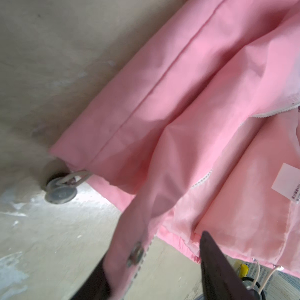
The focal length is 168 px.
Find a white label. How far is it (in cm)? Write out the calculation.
Pixel: (290, 183)
Opposite edges: (284, 196), (297, 168)
Span in pixels = √((297 − 284)² + (196 − 168)²) = 31 px
Physical span ≈ 3.5 cm
Depth = focal length × physical span / span in pixels = 168 × 3.5 / 31 = 19.0 cm
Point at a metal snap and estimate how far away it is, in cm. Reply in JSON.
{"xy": [136, 253], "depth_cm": 7.3}
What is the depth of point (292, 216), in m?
0.19
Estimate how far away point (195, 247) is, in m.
0.23
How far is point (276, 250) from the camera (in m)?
0.18
